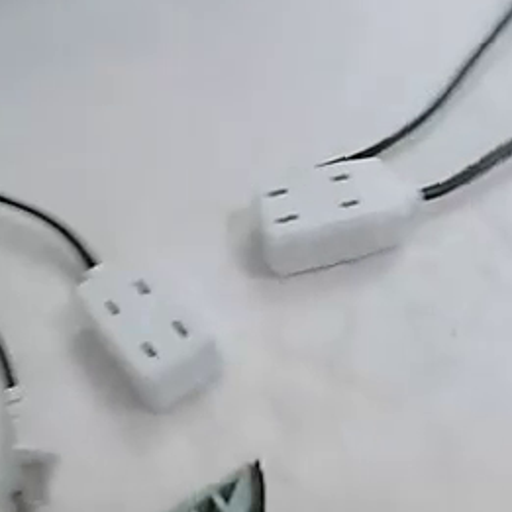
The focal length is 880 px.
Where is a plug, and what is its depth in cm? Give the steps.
Pixel: (338, 212)
Endpoints: (258, 232), (418, 192)
Size in pixels = √((418 − 258)² + (232 − 192)²) = 165 px
Real size ≈ 5.6 cm
Depth = focal length × real size ÷ size in pixels = 880 × 5.6 ÷ 165 = 29.9 cm
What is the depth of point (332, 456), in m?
0.270
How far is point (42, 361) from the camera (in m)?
0.302
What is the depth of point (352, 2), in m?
0.383
